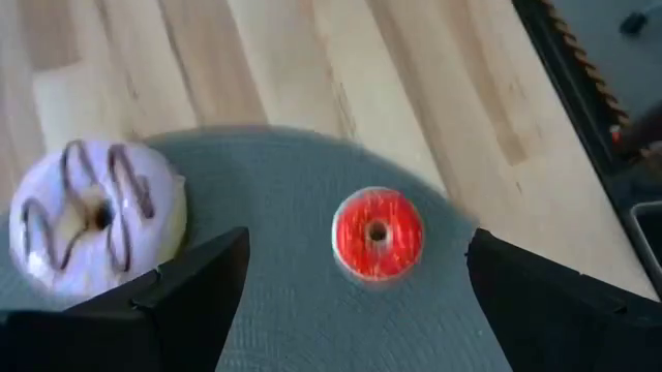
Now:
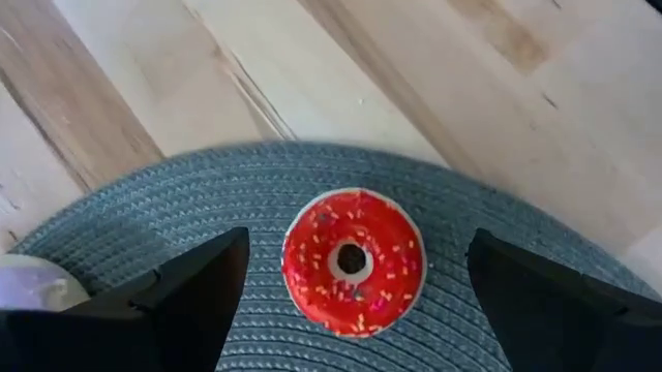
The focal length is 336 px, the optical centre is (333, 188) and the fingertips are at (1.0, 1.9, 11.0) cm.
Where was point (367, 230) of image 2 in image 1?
[393, 217]
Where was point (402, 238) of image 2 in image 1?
[414, 228]
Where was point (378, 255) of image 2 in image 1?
[396, 233]
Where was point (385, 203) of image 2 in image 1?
[409, 204]
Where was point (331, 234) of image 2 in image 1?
[370, 213]
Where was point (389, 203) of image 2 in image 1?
[411, 204]
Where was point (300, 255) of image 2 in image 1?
[352, 218]
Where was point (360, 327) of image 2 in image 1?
[375, 271]
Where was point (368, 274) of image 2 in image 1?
[388, 242]
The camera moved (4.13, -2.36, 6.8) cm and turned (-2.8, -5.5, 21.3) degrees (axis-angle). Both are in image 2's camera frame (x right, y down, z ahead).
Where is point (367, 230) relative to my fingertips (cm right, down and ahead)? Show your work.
In image 1: (393, 217)
Lens distortion: small
Corrected for the turn = (393, 217) rotated by (2.8, 5.5, -21.3) degrees = (430, 171)
Disparity in x = 430 − 367 = 63 px
Pixels from centre = 430 − 333 = 97 px
Depth = (focal length × move right − pixels from centre × move ahead) / disparity = (336 × 4.13 − 97 × 6.8) / 63 = (1387.68 − 659.6) / 63 = 728.08 / 63 = 11.6 cm
Right of the camera = (x − centre x) × depth / focal length = (367 − 333) × 11.6 / 336 = 1.2 cm
Down from the camera = (y − centre y) × depth / focal length = (230 − 188) × 11.6 / 336 = 1.4 cm
Offset = (right, down, depth) − fingertips = (1.2, 1.4, 11.6) − (1.0, 1.9, 11.0) = (0.2, -0.5, 0.6) cm
Would the fingertips close on that exact spot? maybe
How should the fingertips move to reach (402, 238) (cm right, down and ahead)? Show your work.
In image 1: (414, 228)
Lens distortion: small
Corrected for the turn = (414, 228) rotated by (2.8, 5.5, -21.3) degrees = (454, 174)
Disparity in y = 174 − 238 = -64 px
Pixels from centre = 174 − 188 = -14 px
Depth = (focal length × move down − pixels from centre × move ahead) / disparity = (336 × (-2.36) − (-14) × 6.8) / (-64) = (-792.96 − (-95.2)) / (-64) = -697.76 / (-64) = 10.9 cm
Right of the camera = (x − centre x) × depth / focal length = (402 − 333) × 10.9 / 336 = 2.2 cm
Down from the camera = (y − centre y) × depth / focal length = (238 − 188) × 10.9 / 336 = 1.6 cm
Offset = (right, down, depth) − fingertips = (2.2, 1.6, 10.9) − (1.0, 1.9, 11.0) = (1.2, -0.3, -0.1) cm
Would the fingertips close on that exact spot? yes
